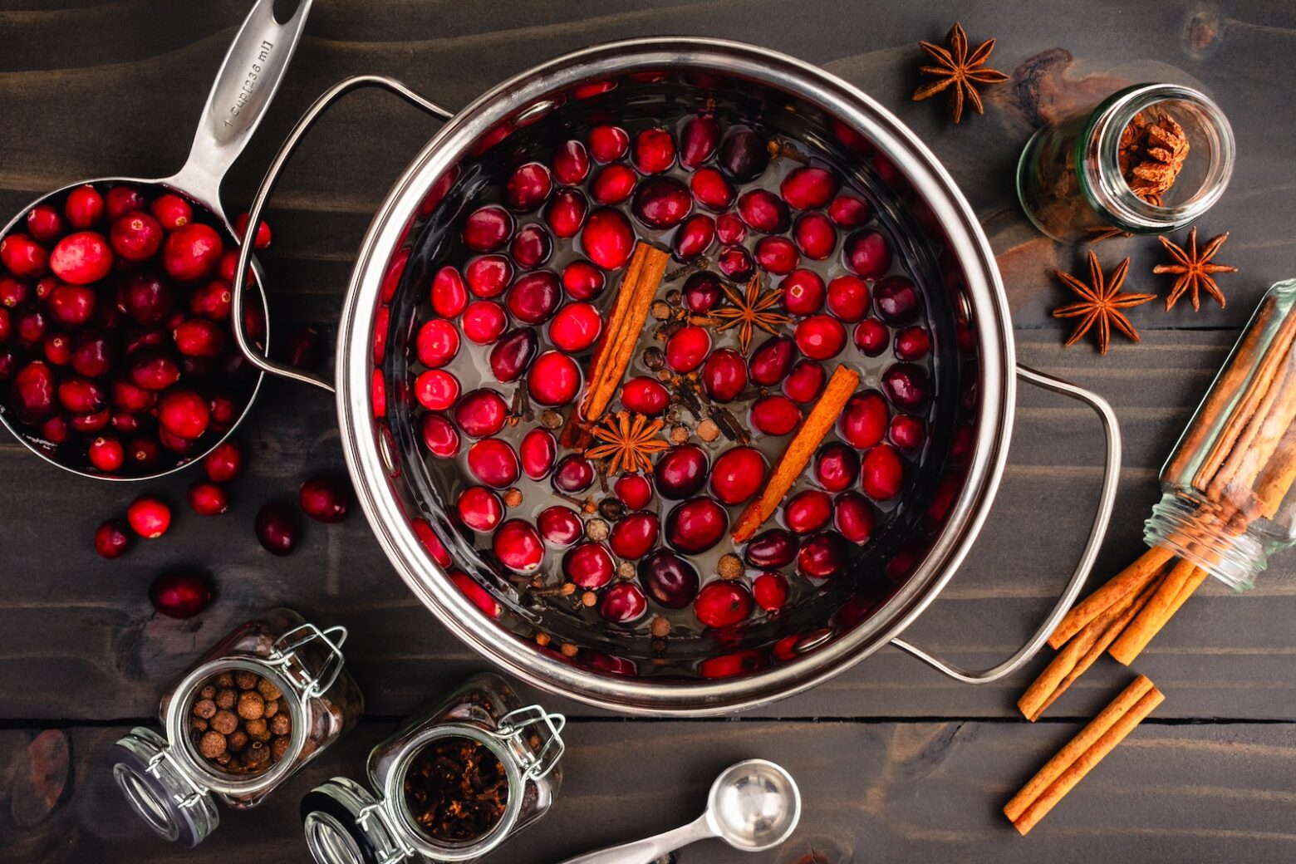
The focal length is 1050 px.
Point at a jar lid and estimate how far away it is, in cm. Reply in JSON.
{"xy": [162, 789], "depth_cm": 37.0}
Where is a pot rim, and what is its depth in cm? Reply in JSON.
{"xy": [377, 463], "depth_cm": 32.7}
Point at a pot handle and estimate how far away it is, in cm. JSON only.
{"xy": [1085, 555], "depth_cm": 32.1}
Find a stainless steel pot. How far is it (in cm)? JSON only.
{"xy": [812, 123], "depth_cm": 34.6}
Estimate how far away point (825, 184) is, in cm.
36.6
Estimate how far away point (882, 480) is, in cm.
37.1
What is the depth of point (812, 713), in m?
0.400
